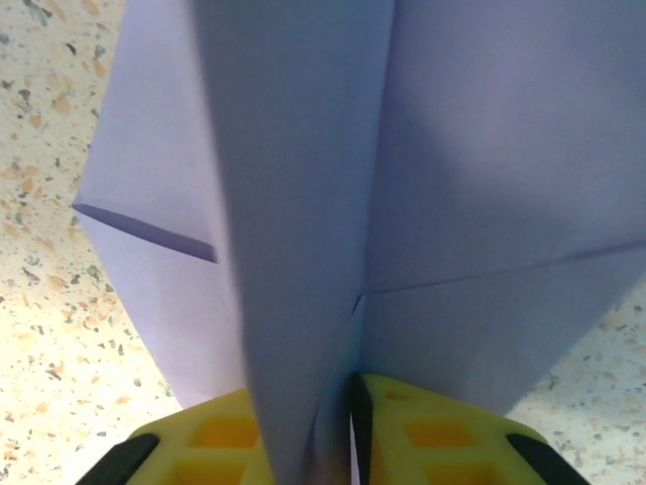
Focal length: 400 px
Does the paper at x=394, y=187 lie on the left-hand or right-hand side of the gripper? right
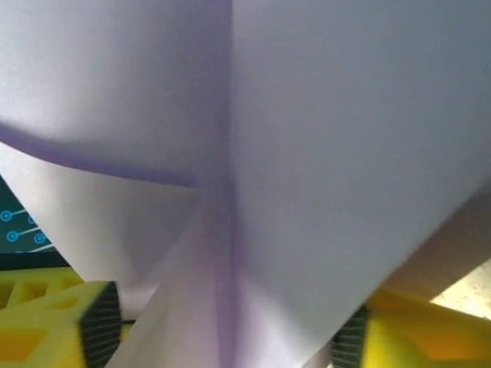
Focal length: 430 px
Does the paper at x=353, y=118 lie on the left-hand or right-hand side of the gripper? right
